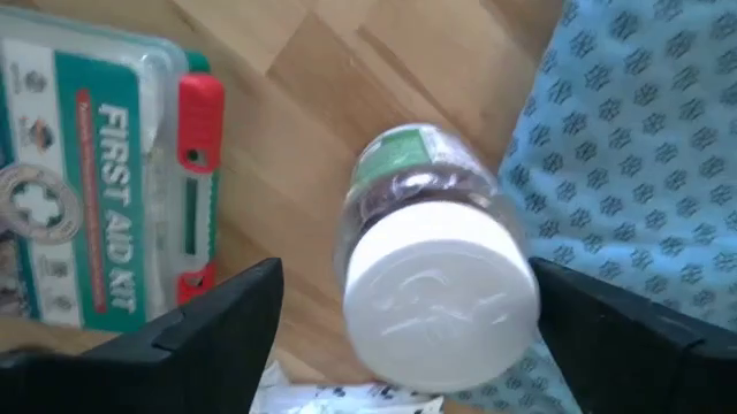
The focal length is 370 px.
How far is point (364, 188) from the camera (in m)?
0.120
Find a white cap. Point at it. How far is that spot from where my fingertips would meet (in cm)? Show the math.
Where the fingertips would meet: pixel (411, 271), depth ~ 10.9 cm
White cap: pixel (441, 304), depth ~ 9.1 cm
Forward = object depth - fingertip depth = 9.1 - 10.9 = -1.8 cm
Right of the fingertips ~ 0.6 cm
Down from the fingertips ~ 0.5 cm
Total distance = sqrt(forward**2 + right**2 + down**2) = sqrt((-1.8)**2 + 0.6**2 + 0.5**2) = 2.0 cm
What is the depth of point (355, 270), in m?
0.094
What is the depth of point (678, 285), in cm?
17.6
